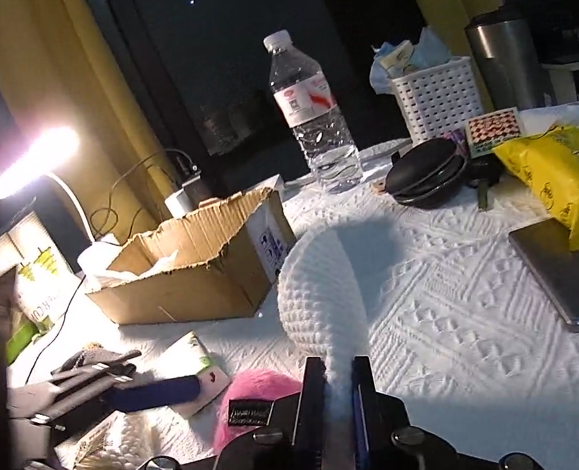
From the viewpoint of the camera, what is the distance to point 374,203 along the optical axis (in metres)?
0.38

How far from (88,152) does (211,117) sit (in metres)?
0.36

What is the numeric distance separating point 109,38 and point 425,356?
3.401 ft

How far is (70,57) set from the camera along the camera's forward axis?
606mm

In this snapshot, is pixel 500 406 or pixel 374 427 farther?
pixel 500 406

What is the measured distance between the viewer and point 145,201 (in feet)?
2.62

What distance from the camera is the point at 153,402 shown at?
18.2cm

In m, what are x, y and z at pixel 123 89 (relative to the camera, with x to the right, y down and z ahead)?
(-0.373, -0.326, 0.677)

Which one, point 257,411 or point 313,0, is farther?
point 313,0

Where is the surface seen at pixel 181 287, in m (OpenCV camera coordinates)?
(-0.097, 0.045, 0.304)

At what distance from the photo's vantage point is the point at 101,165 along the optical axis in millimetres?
713

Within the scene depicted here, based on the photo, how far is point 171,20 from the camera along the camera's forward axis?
0.81 m

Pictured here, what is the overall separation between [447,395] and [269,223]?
0.23 meters

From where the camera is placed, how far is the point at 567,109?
0.28 metres

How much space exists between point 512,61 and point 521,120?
0.11 meters

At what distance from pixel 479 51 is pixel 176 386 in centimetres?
48.3

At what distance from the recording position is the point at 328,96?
1.354 feet

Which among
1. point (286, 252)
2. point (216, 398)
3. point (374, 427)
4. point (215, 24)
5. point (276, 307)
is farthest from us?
point (215, 24)

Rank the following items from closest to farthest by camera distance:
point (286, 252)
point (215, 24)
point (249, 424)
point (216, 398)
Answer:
point (249, 424) → point (216, 398) → point (286, 252) → point (215, 24)

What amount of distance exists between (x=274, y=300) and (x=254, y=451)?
0.24 meters

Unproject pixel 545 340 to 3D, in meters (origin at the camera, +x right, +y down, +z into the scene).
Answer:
(0.134, 0.053, 0.143)

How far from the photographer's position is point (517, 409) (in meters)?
0.12
